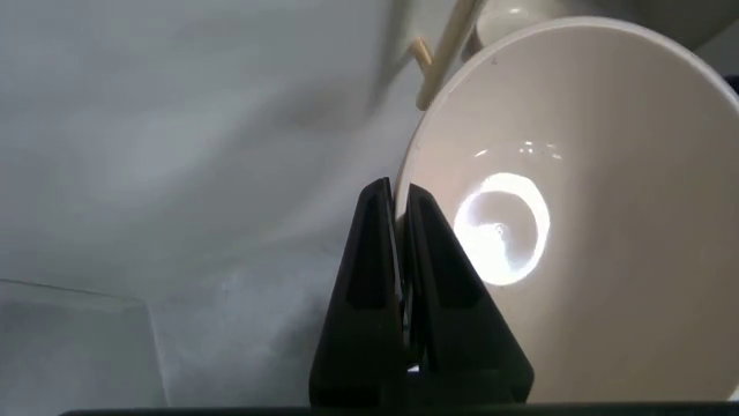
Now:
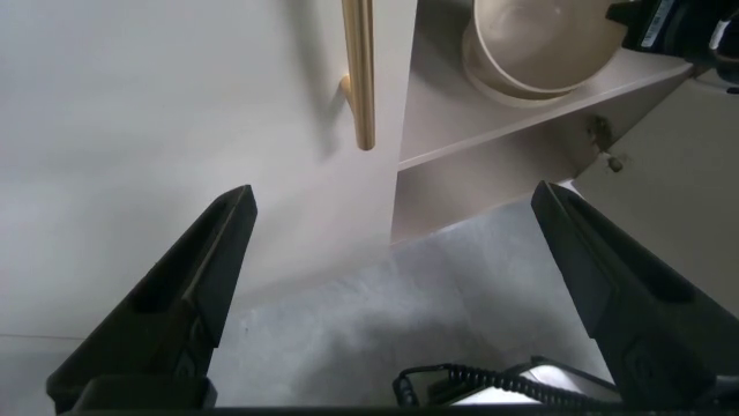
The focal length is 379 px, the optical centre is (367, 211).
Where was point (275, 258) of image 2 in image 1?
[283, 217]
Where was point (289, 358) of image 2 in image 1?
[271, 320]
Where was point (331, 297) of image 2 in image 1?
[314, 262]
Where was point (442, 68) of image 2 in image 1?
hidden
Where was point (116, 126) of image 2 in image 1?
[226, 65]
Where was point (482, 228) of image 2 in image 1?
hidden
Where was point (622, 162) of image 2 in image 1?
hidden
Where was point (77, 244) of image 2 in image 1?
[127, 186]
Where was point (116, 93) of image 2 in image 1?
[243, 31]
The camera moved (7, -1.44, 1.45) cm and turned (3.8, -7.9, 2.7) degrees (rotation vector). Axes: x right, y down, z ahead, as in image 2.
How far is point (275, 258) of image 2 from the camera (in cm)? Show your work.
In image 1: (283, 217)
Lens distortion: small
Without the rotation = (283, 217) rotated by (-3.8, 7.9, -2.7) degrees = (337, 245)
Disparity in x = 337 − 275 = 62 px
Pixels from centre = 337 − 367 = -30 px
Depth = (focal length × move right − pixels from centre × move ahead) ÷ disparity = (379 × 7 − (-30) × 1.45) ÷ 62 = (2653 − (-43.5)) ÷ 62 = 2696.5 ÷ 62 = 43.5 cm
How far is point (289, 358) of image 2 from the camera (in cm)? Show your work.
In image 1: (271, 320)
Lens distortion: small
Without the rotation = (271, 320) rotated by (-3.8, 7.9, -2.7) degrees = (329, 348)
Disparity in x = 329 − 289 = 40 px
Pixels from centre = 329 − 367 = -38 px
Depth = (focal length × move right − pixels from centre × move ahead) ÷ disparity = (379 × 7 − (-38) × 1.45) ÷ 40 = (2653 − (-55.1)) ÷ 40 = 2708.1 ÷ 40 = 67.7 cm
